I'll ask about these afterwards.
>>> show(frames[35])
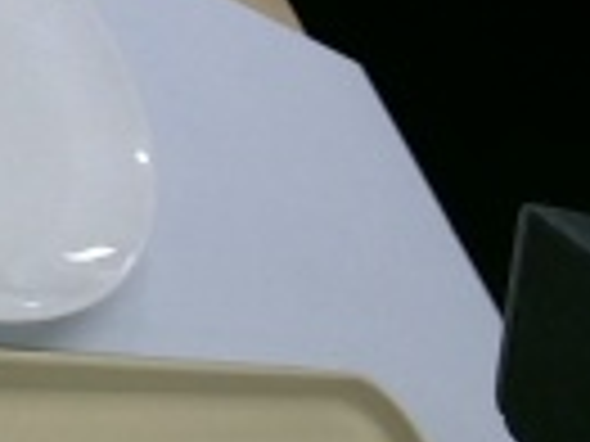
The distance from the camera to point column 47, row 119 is 12.1 in.
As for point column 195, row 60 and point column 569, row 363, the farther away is point column 195, row 60.
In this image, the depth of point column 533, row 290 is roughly 4.1 in.
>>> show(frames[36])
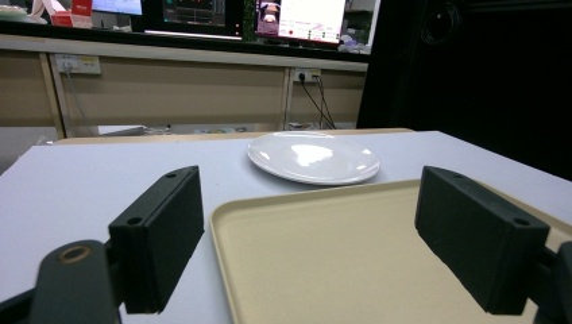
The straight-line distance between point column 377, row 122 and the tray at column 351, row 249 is 52.2 in.
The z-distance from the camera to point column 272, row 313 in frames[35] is 14.4 in.
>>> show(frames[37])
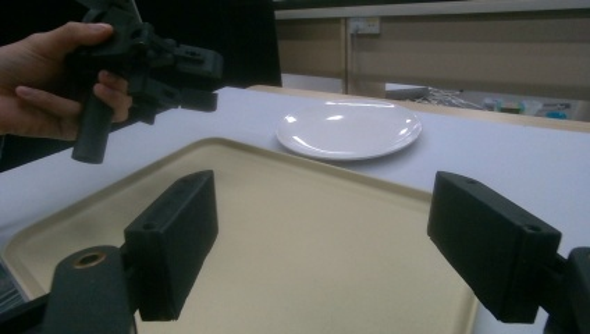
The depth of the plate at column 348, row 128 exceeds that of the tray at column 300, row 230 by 6.8 in.
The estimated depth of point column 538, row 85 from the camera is 46.5 in.
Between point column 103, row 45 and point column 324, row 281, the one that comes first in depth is point column 324, row 281.
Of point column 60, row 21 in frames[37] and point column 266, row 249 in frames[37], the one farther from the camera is point column 60, row 21 in frames[37].
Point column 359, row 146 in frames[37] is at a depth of 15.6 in.
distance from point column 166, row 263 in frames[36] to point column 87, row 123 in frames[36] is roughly 61.7 in
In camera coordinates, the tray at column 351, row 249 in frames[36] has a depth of 10.6 in.
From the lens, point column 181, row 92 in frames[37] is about 12.8 in away.
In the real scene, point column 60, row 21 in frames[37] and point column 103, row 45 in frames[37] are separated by 12.7 in, point to point.
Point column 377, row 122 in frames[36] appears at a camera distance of 59.0 in.
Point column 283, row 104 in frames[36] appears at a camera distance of 63.5 in.
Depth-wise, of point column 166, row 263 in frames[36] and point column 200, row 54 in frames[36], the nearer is point column 166, row 263 in frames[36].
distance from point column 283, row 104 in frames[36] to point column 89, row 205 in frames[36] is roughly 54.5 in
